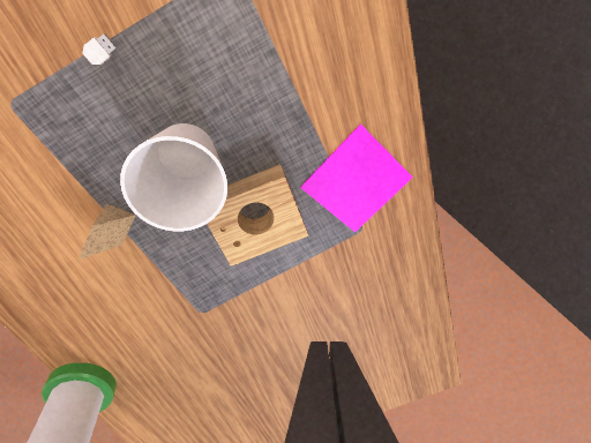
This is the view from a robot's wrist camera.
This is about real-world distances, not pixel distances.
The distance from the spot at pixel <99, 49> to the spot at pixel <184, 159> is 4.8 in.
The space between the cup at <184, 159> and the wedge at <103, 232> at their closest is 2.5 in.
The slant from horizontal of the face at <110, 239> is 58°.
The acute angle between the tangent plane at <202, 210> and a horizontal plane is 82°.
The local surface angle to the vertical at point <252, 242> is 90°.
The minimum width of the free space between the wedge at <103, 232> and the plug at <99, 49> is 5.6 in.
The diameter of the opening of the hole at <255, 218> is 1.6 in.
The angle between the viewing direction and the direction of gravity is 30°.
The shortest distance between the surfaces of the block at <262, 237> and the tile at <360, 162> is 0.5 in.
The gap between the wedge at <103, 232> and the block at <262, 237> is 3.0 in.
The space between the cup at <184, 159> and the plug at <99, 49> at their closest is 3.0 in.
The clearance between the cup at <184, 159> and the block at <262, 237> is 0.6 in.
